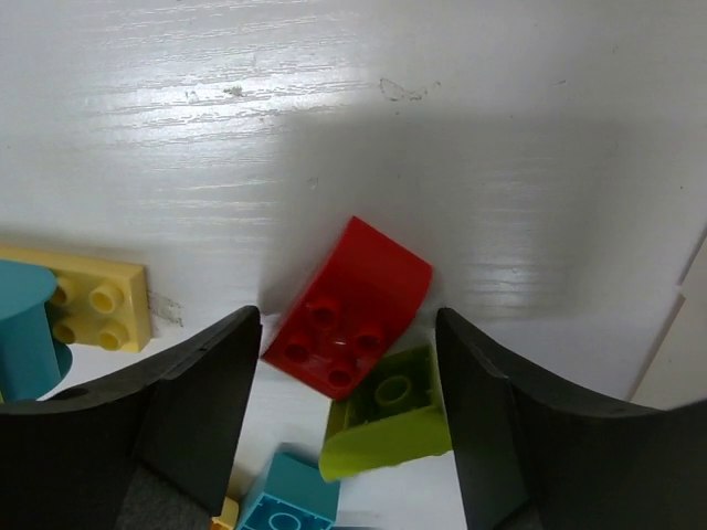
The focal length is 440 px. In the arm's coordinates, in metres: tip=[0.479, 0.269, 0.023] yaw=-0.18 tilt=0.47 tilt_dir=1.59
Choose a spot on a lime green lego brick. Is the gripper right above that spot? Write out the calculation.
Lime green lego brick: at (391, 424)
Where the gripper would land: (346, 317)
Gap right in the picture ≈ 0.017 m
Gap up in the picture ≈ -0.020 m
Picture right, in the arm's axes = (cos(yaw), sin(yaw)) = (cos(-0.18), sin(-0.18)) = (0.984, -0.179)
Picture up, in the arm's axes = (-sin(yaw), cos(yaw)) = (0.179, 0.984)
Move = gap right · picture right + gap up · picture up = 0.017 · (0.984, -0.179) + (-0.020) · (0.179, 0.984) = (0.013, -0.023) m
Goal = tip + move = (0.479, 0.269) + (0.013, -0.023) = (0.492, 0.246) m
Distance to move = √(0.013² + (-0.023)²) = 0.026 m
Lined up (within 0.02 m)? 0.026 ≥ 0.02, so no
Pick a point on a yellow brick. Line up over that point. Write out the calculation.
Yellow brick: at (96, 308)
Where the gripper would land: (346, 317)
Gap right in the picture ≈ -0.081 m
Gap up in the picture ≈ 0.006 m
Picture right, in the arm's axes = (cos(yaw), sin(yaw)) = (cos(-0.18), sin(-0.18)) = (0.984, -0.179)
Picture up, in the arm's axes = (-sin(yaw), cos(yaw)) = (0.179, 0.984)
Move = gap right · picture right + gap up · picture up = -0.081 · (0.984, -0.179) + 0.006 · (0.179, 0.984) = (-0.079, 0.020) m
Goal = tip + move = (0.479, 0.269) + (-0.079, 0.020) = (0.400, 0.289) m
Distance to move = √((-0.079)² + 0.020²) = 0.081 m
Lined up before the move (within 0.02 m)? 0.081 ≥ 0.02, so no
